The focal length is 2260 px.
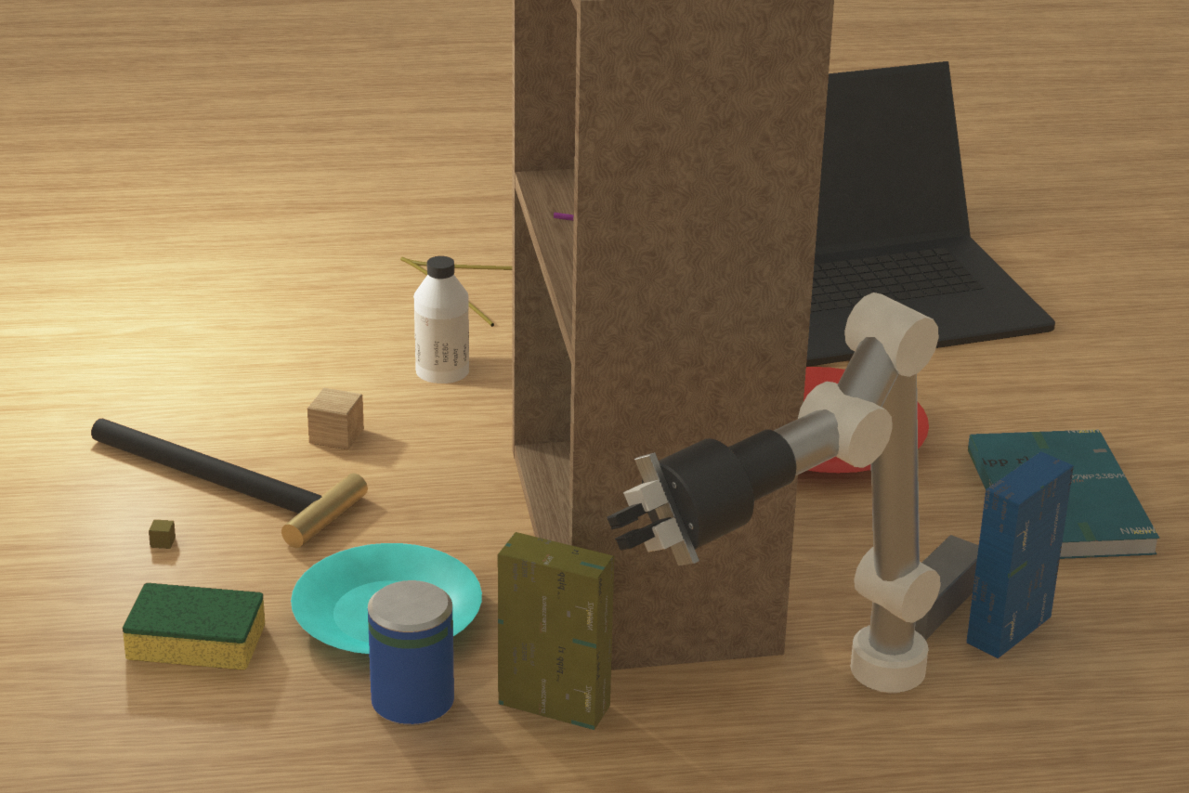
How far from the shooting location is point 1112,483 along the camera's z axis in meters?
2.321

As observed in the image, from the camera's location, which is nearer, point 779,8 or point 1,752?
point 779,8

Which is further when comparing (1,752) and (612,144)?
(1,752)

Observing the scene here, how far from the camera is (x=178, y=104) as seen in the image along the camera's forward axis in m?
3.164

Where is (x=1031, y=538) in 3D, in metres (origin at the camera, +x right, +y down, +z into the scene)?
(0.397, 0.129, 2.052)

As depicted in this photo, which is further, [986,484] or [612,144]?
[986,484]

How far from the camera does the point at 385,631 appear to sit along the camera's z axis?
1.944m

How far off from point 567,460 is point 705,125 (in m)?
0.622

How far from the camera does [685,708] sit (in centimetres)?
202.3

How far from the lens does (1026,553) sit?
205.7 centimetres

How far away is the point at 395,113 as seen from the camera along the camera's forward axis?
3150 mm

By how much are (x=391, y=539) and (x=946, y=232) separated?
92.9 centimetres

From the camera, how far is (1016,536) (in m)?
2.027

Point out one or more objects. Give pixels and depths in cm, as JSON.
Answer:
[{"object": "hammer", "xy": [241, 480], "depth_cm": 229.4}, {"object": "box", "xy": [555, 630], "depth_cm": 195.5}]

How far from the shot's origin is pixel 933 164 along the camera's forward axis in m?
2.814

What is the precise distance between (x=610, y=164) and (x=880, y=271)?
98.6 centimetres

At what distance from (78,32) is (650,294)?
178.1 centimetres

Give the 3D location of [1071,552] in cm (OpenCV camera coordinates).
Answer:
(47.3, 15.5, 223.7)
